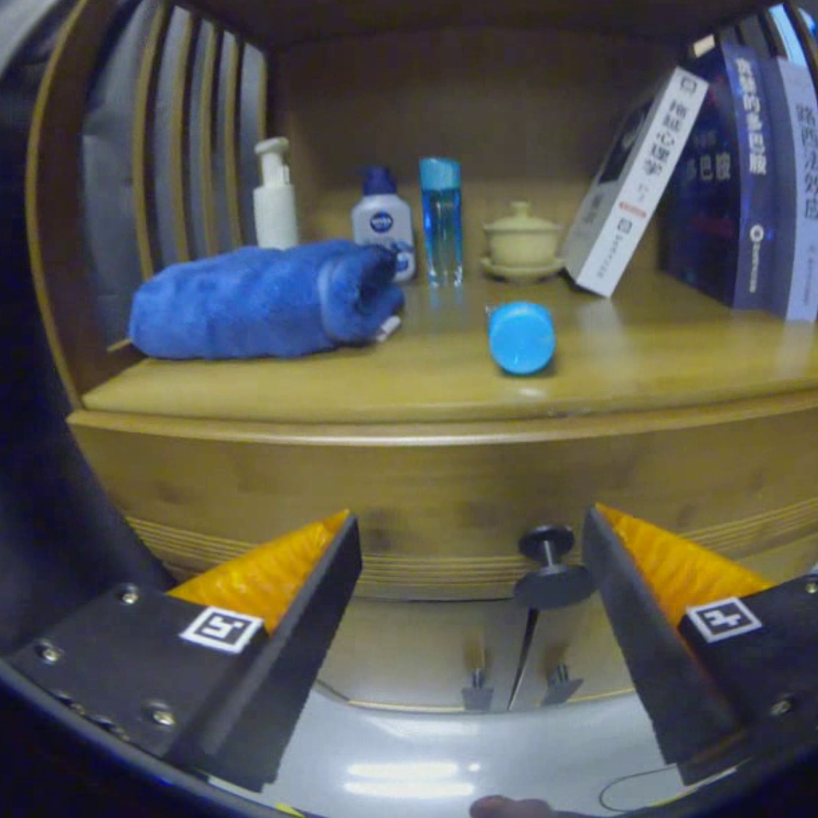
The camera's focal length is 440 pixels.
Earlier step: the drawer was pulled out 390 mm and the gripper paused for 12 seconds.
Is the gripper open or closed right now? It is open.
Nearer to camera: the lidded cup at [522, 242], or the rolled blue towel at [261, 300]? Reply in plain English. The rolled blue towel is the nearer one.
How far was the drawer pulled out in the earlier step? 390 mm
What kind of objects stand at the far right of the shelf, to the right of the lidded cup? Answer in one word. Books
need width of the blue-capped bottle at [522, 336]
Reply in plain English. 0.030m, roughly.
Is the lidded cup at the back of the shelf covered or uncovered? The cup is covered, with its lid sitting on top.
